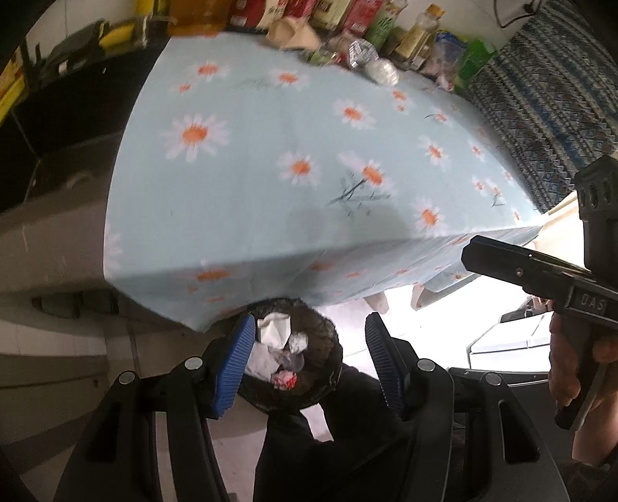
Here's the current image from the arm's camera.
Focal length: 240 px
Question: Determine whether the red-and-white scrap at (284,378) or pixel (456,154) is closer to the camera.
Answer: pixel (456,154)

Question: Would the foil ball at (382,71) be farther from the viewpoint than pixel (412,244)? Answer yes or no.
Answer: yes

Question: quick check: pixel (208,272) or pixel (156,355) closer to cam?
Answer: pixel (208,272)

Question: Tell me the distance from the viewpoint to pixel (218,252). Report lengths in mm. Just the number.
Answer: 155

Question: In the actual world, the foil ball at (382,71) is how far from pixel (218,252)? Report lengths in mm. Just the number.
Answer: 360

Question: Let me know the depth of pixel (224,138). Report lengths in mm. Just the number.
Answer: 189

